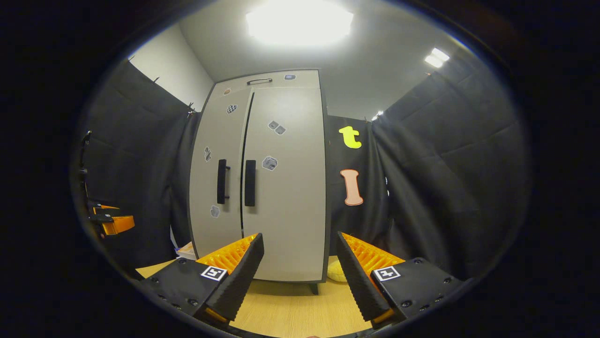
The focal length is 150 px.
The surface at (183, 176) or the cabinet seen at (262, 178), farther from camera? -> The surface at (183, 176).
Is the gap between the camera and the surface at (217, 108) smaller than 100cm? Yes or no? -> Yes.
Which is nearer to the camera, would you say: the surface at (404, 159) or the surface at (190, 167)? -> The surface at (190, 167).
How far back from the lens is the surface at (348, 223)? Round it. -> 108cm.
